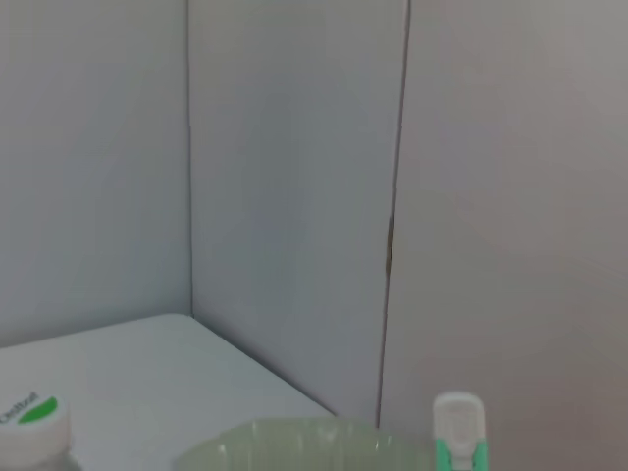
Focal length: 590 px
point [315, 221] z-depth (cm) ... 57.7
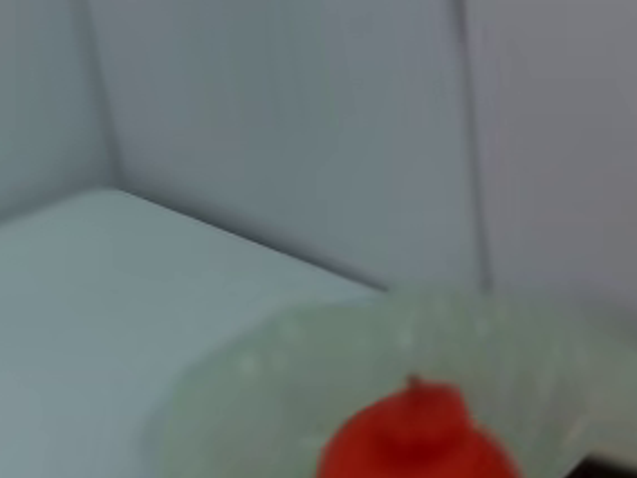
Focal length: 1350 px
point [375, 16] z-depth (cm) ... 71.9
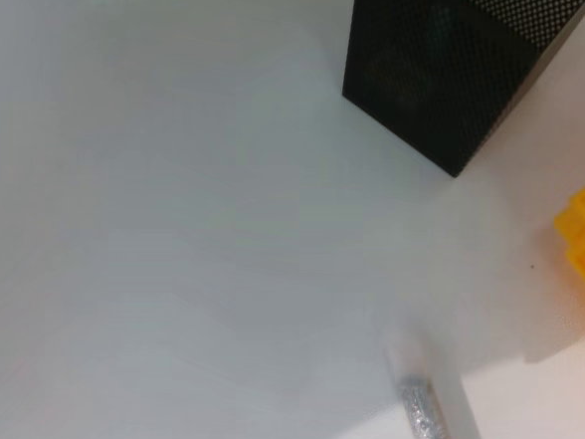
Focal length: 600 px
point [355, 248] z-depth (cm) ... 27.7
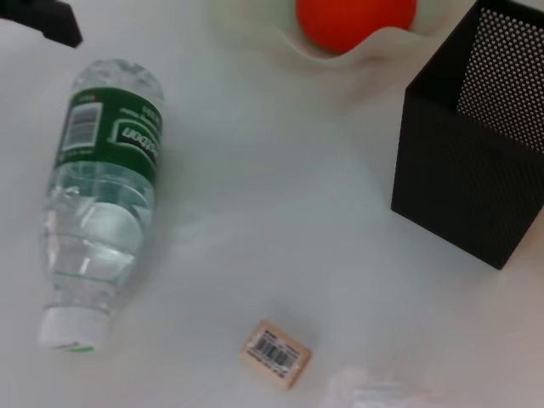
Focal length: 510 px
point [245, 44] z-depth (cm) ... 40.0
